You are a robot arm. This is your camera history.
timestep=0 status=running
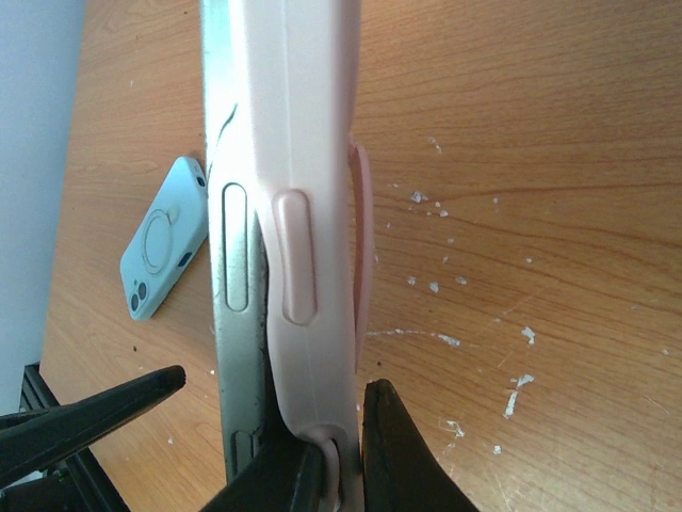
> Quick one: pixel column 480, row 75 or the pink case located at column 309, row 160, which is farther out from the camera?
pixel column 480, row 75
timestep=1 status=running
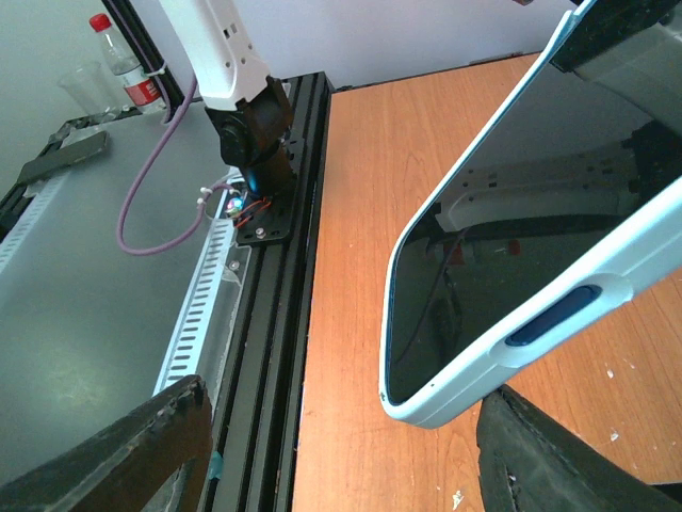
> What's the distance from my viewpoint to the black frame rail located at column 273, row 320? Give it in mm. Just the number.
439
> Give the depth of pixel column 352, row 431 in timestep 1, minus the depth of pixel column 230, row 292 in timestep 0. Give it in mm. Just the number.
290
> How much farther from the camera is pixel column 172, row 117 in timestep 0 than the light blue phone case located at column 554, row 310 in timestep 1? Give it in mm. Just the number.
309
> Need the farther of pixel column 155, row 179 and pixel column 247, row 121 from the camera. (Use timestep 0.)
pixel column 155, row 179
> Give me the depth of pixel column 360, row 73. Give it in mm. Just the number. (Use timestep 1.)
750
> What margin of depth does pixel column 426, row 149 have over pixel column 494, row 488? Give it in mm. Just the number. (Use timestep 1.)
462
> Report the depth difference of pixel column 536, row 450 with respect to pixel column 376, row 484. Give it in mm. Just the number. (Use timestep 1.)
-247
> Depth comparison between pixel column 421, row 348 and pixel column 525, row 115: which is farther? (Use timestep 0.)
pixel column 421, row 348
